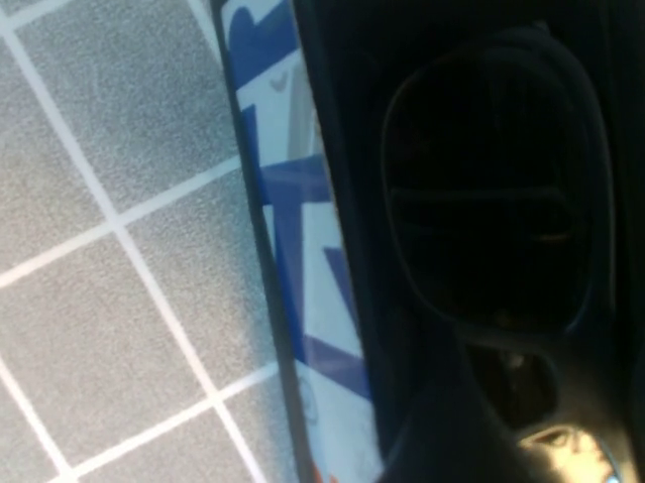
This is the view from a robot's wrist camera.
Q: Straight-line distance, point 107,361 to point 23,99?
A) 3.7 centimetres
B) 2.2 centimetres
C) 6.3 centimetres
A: C)
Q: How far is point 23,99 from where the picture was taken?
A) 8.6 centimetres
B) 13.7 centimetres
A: B)
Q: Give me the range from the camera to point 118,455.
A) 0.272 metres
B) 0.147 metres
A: B)
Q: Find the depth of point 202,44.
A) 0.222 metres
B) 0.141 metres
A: B)
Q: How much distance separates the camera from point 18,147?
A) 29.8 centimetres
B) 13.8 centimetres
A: B)
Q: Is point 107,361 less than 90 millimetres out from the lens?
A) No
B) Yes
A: A)
